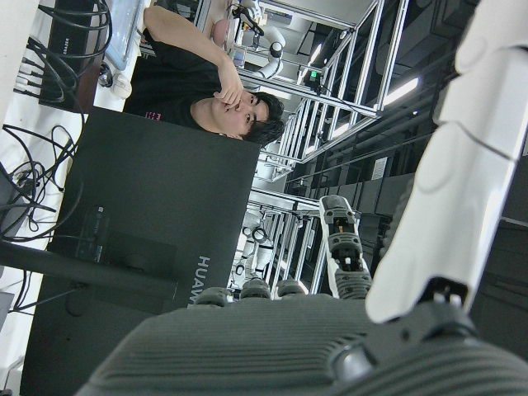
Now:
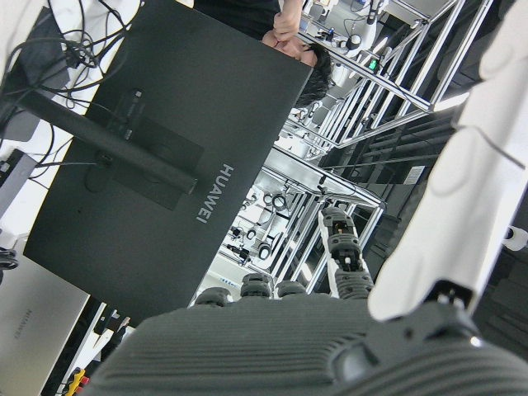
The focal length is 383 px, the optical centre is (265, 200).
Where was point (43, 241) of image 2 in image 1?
[38, 376]
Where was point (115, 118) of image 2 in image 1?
[82, 238]
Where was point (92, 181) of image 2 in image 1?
[74, 304]
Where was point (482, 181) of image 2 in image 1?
moved
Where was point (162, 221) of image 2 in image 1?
hidden
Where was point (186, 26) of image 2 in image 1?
[130, 134]
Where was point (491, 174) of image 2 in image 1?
moved
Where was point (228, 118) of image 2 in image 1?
[192, 212]
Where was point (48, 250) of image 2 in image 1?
[45, 384]
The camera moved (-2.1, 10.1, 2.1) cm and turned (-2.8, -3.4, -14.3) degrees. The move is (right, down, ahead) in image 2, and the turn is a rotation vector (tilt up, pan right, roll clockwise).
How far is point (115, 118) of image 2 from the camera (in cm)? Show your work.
In image 1: (82, 238)
Lens distortion: small
Corrected for the turn = (82, 238) rotated by (2.8, 3.4, 14.3) degrees = (108, 176)
Parallax in y = 176 - 118 = 58 px
Pixels from centre = 176 - 200 = -24 px
Depth = (focal length * move down - pixels from centre * move ahead) / parallax = (383 * 10.1 - (-24) * 2.1) / 58 = (3868.3 - (-50.4)) / 58 = 3918.7 / 58 = 67.6 cm
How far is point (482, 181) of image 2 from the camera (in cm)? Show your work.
In image 1: it moved, so can't triangulate
Estimated depth ≈ 7.3 cm
